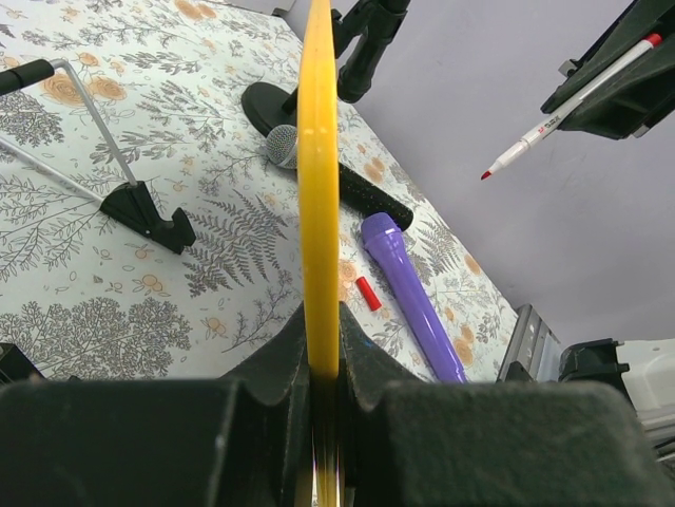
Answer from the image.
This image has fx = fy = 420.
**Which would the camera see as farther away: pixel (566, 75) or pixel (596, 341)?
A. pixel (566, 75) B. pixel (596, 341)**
B

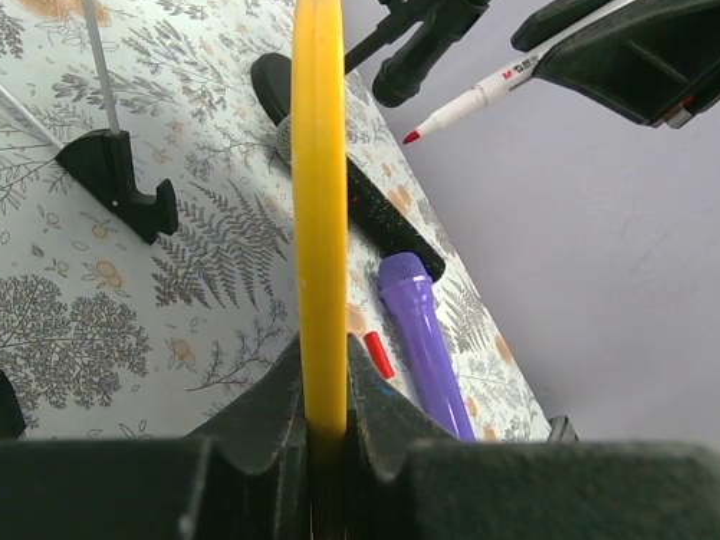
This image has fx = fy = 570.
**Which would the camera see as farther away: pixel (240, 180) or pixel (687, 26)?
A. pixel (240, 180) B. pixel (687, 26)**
A

